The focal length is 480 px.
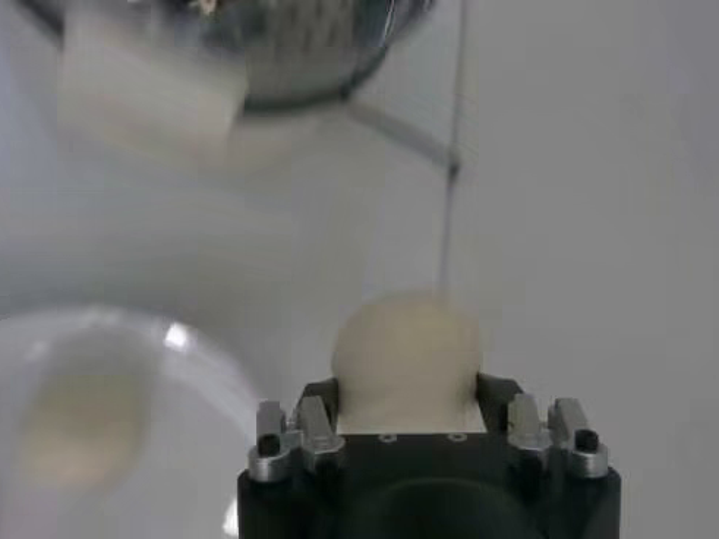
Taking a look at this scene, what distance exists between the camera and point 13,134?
0.39 meters

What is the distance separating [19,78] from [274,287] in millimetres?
259

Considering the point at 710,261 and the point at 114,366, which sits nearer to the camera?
the point at 114,366

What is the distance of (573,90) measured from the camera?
0.69 metres

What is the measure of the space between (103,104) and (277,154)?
243 millimetres

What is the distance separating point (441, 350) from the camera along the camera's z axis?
23.3cm

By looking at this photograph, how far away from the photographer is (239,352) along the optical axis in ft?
1.44

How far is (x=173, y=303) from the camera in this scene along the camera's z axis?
419 millimetres

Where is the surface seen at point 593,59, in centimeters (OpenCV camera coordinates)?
(36.0, -32.2, 72.1)

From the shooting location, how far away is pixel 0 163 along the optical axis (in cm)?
38.1

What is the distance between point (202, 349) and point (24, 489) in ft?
0.50

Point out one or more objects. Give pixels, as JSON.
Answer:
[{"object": "bun", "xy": [407, 353]}]

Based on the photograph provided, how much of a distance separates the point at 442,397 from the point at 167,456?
10.65 inches

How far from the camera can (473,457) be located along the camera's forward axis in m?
0.15

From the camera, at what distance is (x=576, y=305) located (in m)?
0.63

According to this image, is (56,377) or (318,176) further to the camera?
(318,176)

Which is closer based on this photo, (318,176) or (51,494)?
(51,494)

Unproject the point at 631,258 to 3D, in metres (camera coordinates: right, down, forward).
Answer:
(0.406, -0.016, 0.693)
